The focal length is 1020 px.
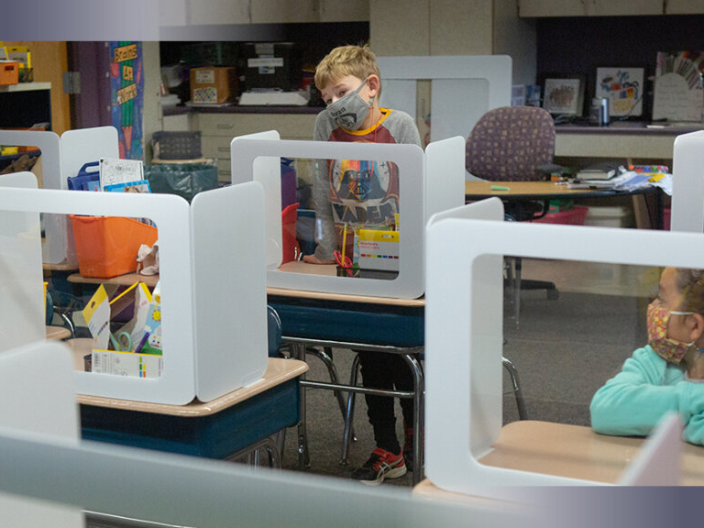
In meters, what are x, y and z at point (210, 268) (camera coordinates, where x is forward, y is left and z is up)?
(1.97, 0.27, -0.01)

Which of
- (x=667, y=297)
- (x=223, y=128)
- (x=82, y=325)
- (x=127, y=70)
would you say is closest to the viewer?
(x=667, y=297)

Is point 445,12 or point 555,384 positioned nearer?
point 555,384

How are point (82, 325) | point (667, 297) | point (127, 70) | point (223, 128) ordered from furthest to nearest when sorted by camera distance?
point (223, 128) > point (127, 70) > point (82, 325) > point (667, 297)

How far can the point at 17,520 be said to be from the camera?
869 mm

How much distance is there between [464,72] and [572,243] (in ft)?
18.4

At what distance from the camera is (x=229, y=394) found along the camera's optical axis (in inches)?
81.5

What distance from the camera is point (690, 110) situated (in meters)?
6.95

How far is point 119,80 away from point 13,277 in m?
4.35

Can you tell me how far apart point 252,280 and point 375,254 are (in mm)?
709

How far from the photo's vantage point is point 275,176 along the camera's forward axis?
293 centimetres

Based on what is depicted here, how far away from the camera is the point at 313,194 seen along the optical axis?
283 centimetres

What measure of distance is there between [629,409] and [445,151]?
151 cm

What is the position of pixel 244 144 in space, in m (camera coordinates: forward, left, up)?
(2.89, 0.31, 0.34)

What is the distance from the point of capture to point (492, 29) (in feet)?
22.0

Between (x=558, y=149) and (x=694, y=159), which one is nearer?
(x=694, y=159)

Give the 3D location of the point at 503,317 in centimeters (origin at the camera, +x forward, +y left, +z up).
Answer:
(149, -22, -8)

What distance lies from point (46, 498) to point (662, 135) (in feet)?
21.0

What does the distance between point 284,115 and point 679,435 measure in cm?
677

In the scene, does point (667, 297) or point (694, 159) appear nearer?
point (667, 297)

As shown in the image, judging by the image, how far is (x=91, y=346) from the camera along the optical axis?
209 cm

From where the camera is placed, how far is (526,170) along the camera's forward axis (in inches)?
203

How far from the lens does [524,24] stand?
23.7 feet
